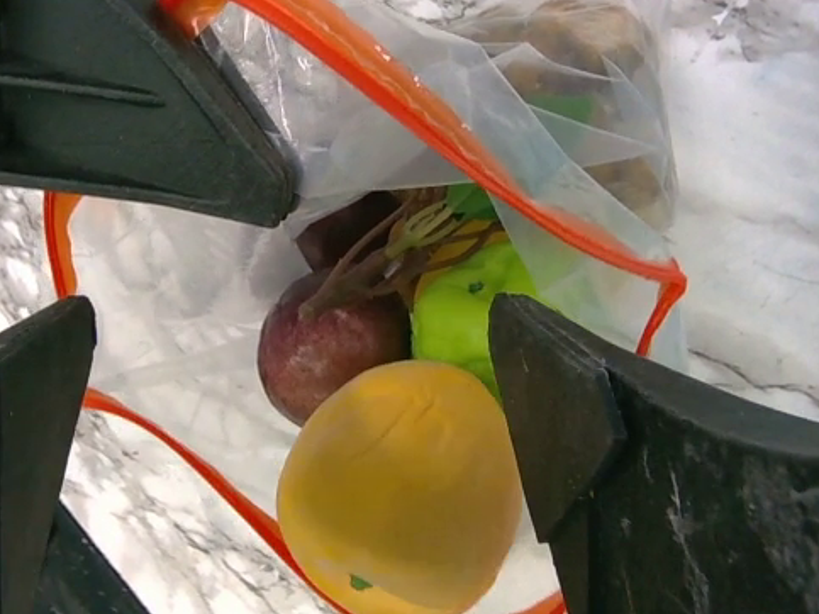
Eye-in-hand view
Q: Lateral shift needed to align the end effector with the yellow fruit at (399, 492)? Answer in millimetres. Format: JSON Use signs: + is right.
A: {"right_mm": 23}
